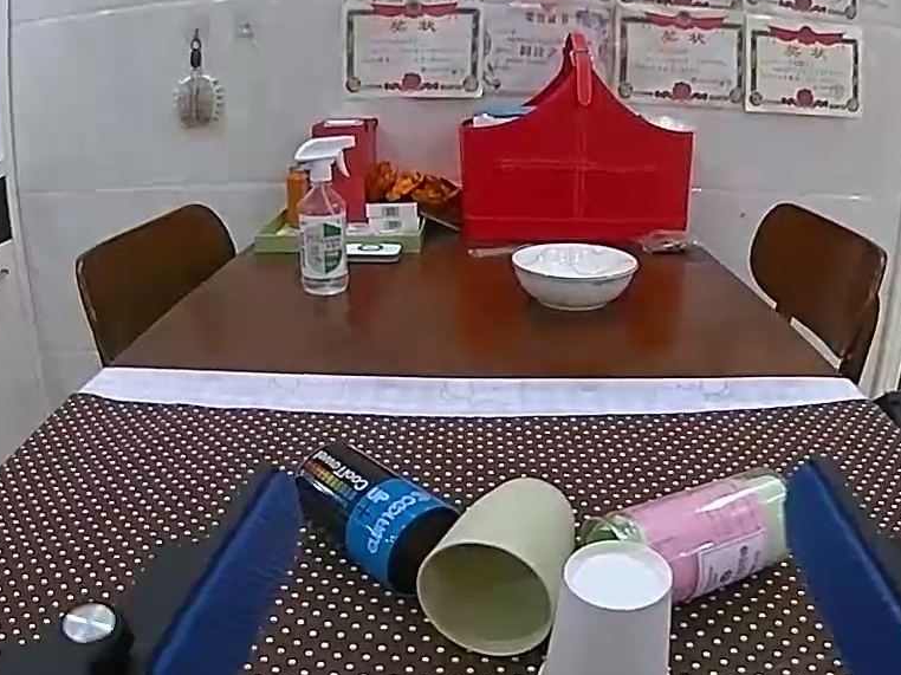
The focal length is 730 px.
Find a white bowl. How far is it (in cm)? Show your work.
Pixel: (574, 273)
Opposite edges: (516, 277), (633, 277)
Apparent span = 633 − 516 = 117 px
Physical span ≈ 15.2 cm
Distance from the camera = focal length × physical span / apparent span = 730 × 15.2 / 117 = 94.8 cm
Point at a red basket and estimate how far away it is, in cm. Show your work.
Pixel: (576, 182)
Opposite edges: (457, 141), (694, 141)
Apparent span = 694 − 457 = 237 px
Physical span ≈ 42.6 cm
Distance from the camera = focal length × physical span / apparent span = 730 × 42.6 / 237 = 131.2 cm
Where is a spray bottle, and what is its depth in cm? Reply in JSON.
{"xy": [322, 229], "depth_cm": 96.2}
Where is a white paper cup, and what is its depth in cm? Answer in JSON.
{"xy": [605, 640], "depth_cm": 31.5}
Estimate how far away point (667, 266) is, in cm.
117.4
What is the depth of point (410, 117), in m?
1.424
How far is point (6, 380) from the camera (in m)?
1.331
